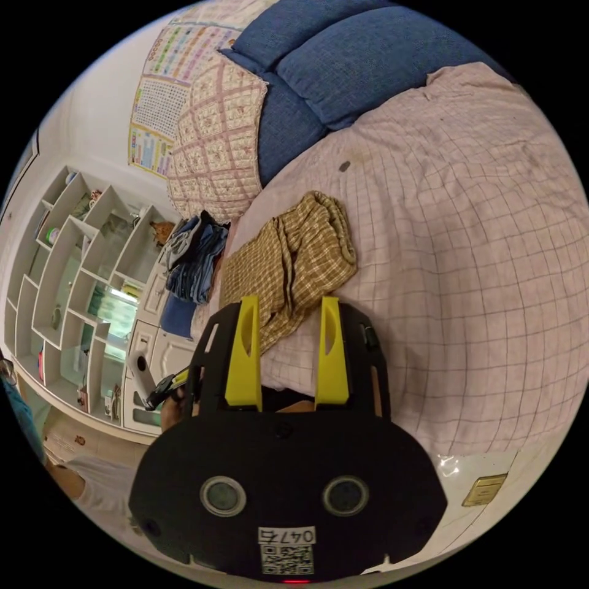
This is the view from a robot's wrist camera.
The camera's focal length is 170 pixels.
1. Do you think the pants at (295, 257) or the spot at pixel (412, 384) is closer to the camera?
The spot at pixel (412, 384) is nearer.
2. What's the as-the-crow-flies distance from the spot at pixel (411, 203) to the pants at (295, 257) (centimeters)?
I'd say 15.3 centimeters.
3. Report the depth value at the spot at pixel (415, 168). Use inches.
I'd say 5.8 inches.
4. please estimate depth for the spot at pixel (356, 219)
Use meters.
Looks like 0.199 meters.
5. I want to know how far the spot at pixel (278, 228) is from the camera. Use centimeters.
Somewhere near 27.0 centimeters.
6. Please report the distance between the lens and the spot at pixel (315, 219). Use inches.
Roughly 7.7 inches from the viewpoint.
